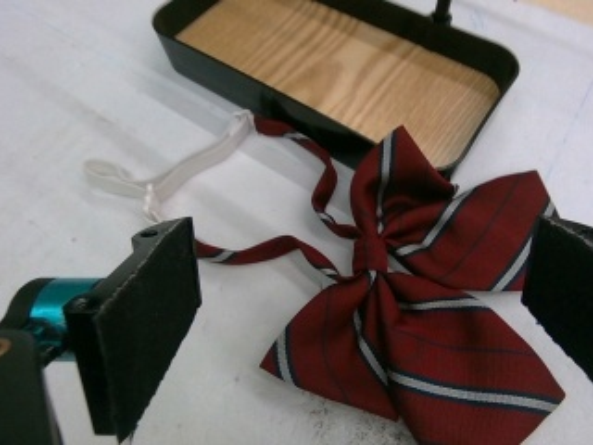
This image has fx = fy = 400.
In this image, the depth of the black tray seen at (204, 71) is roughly twenty-four centimetres.
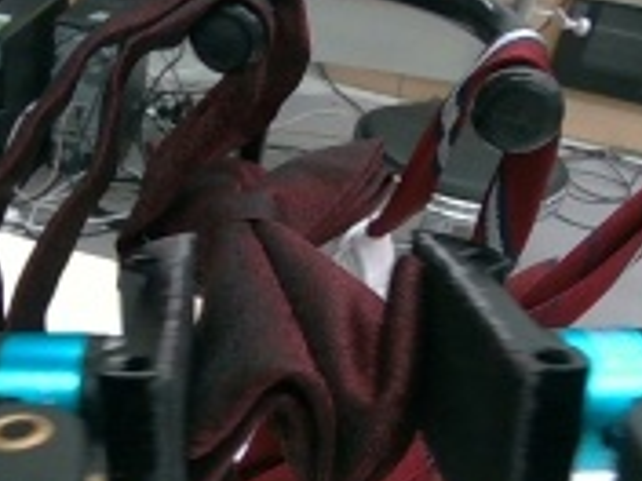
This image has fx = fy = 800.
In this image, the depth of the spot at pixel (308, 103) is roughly two hundred thirty-two centimetres.
